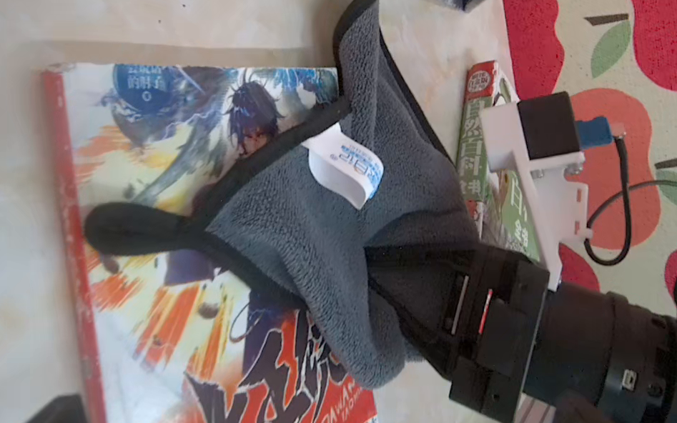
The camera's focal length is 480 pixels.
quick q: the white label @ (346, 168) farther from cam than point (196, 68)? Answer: yes
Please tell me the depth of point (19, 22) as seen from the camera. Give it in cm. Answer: Maybe 15.5 centimeters.
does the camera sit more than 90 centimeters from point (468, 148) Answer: no
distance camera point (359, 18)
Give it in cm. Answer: Point (359, 18) sits about 27.0 centimeters away.
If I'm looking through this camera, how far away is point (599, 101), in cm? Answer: I'd estimate 59.2 centimeters.
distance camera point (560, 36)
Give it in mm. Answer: 601 millimeters.
